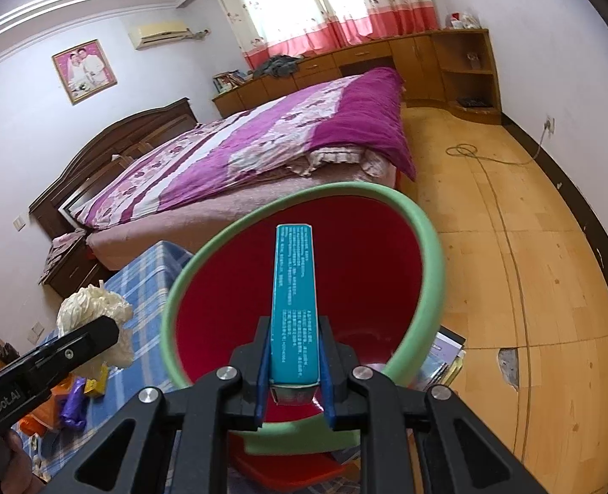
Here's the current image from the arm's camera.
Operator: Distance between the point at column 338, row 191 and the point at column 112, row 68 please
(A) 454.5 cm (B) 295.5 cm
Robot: B
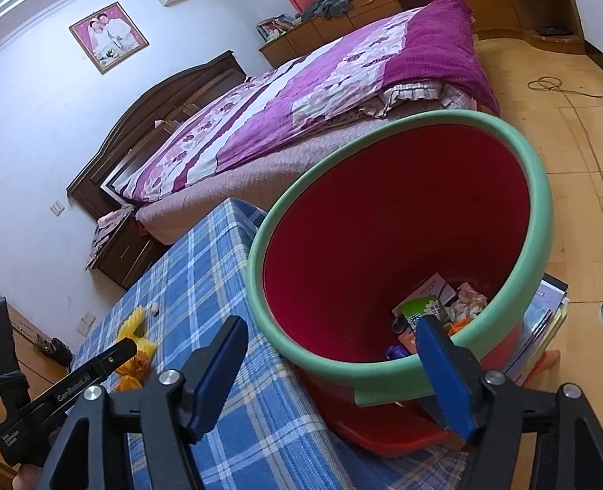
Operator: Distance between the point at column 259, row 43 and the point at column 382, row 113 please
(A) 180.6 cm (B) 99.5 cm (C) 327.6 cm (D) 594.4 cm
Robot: C
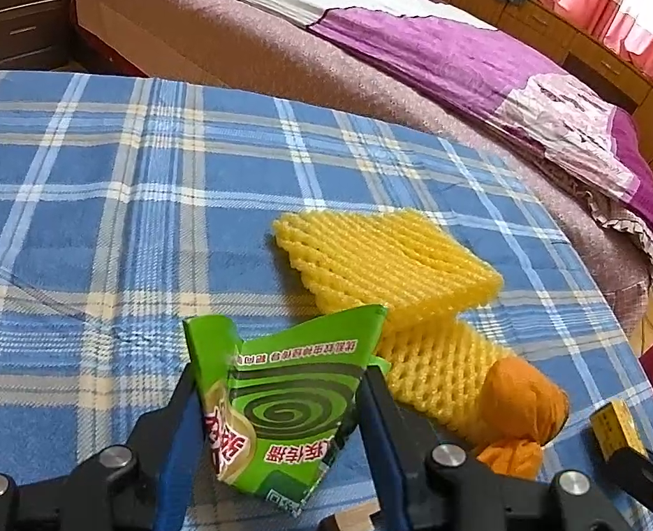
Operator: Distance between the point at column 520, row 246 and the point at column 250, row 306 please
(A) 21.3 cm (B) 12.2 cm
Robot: A
